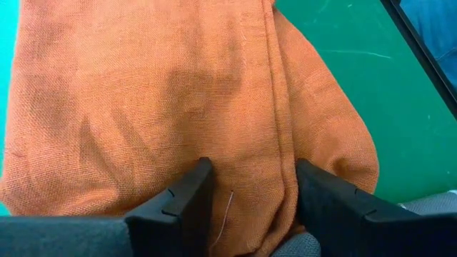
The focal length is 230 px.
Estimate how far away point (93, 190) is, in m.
0.09
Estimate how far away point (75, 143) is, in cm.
9.7
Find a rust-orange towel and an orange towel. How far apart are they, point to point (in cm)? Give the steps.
Rust-orange towel: at (143, 93), depth ≈ 10.4 cm
Orange towel: at (275, 214), depth ≈ 10.2 cm
Offset in the image plane ≈ 8.0 cm
Depth offset = 10.4 − 10.2 = 0.2 cm
Straight-line distance = √(offset in the image plane² + depth offset²) = √(8.0² + 0.2²) = 8.0 cm
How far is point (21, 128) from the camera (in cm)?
9.4
